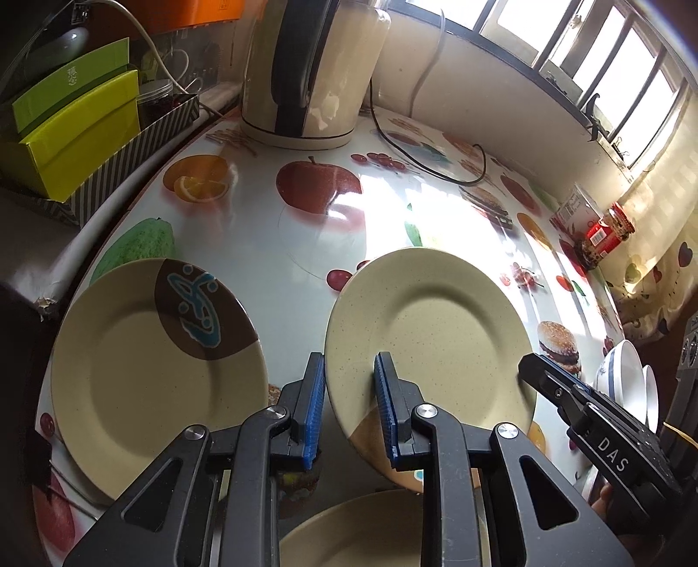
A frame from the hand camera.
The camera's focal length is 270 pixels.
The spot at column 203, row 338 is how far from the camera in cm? 12.9 cm
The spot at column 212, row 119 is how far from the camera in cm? 29.7 cm
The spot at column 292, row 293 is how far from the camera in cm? 17.1 cm
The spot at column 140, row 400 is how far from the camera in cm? 10.5 cm
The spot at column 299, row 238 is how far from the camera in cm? 19.5 cm
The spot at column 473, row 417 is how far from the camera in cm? 12.8 cm
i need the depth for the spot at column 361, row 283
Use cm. 13.9 cm
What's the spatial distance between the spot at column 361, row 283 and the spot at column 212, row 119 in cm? 35.9 cm
